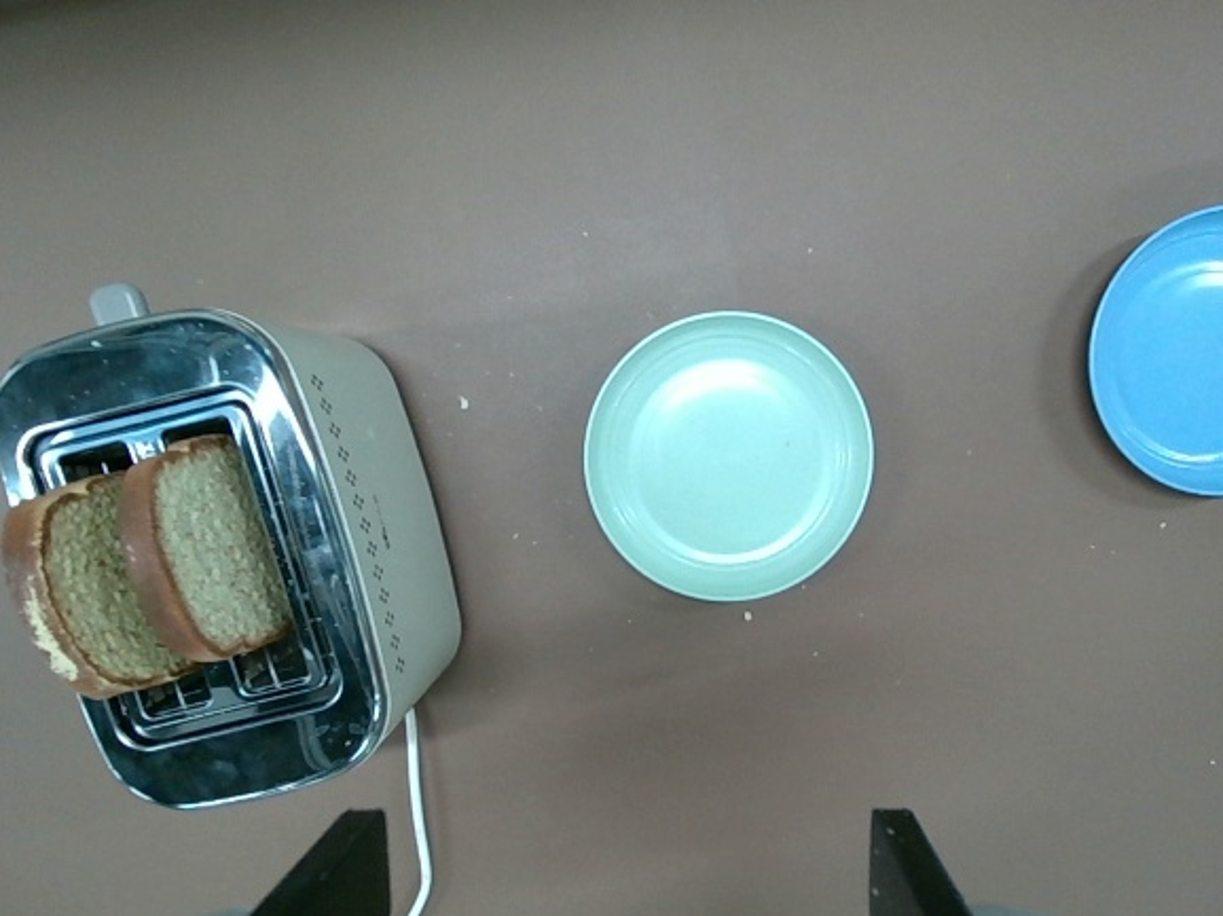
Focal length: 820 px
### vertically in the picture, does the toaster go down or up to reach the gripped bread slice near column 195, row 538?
up

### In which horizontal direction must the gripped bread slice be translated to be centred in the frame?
right

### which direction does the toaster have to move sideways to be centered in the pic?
right

